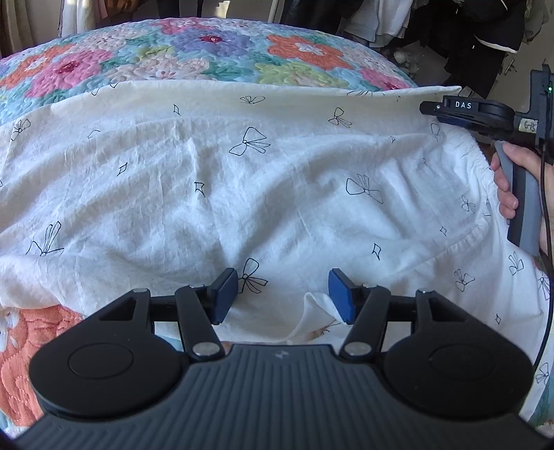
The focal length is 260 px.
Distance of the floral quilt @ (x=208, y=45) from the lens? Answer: The camera is 36 centimetres from the floral quilt @ (x=208, y=45).
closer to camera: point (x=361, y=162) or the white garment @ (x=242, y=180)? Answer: The white garment @ (x=242, y=180), I think.
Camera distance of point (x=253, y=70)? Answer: It's about 34 centimetres away.
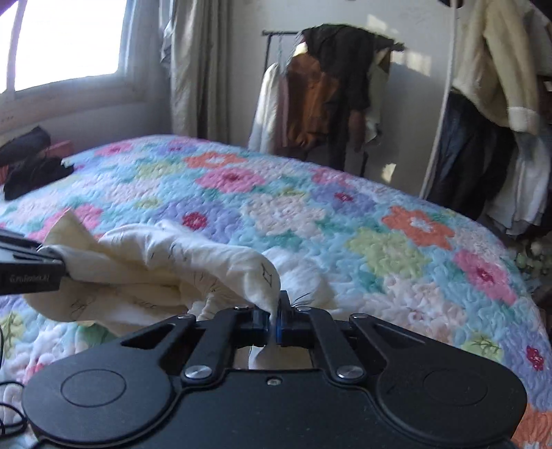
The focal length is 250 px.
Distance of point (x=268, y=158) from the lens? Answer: The camera is 79 centimetres from point (x=268, y=158).
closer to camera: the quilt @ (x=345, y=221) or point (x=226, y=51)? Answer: The quilt @ (x=345, y=221), I think.
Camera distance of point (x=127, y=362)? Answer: It's about 5 centimetres away.
